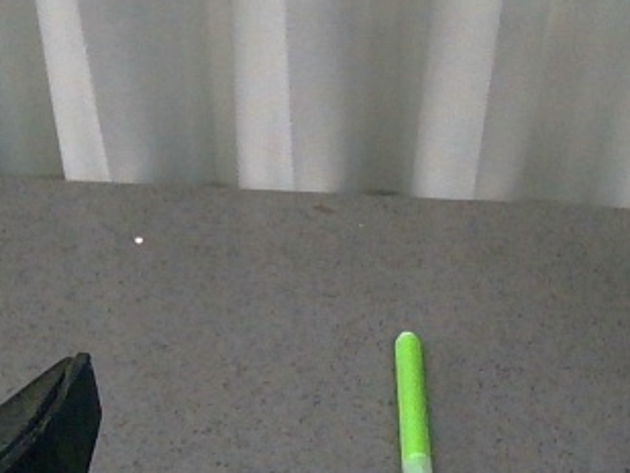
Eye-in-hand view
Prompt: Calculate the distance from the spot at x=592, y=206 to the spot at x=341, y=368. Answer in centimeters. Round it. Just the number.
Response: 30

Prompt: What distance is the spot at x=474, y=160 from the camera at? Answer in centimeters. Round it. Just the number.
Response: 65

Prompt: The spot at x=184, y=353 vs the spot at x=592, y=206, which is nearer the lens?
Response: spot at x=184, y=353

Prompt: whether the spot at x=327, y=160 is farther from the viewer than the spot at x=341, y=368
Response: Yes.

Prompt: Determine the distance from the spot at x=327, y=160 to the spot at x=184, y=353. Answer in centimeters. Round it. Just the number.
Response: 23

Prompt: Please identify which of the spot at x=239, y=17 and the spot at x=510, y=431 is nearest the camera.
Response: spot at x=510, y=431

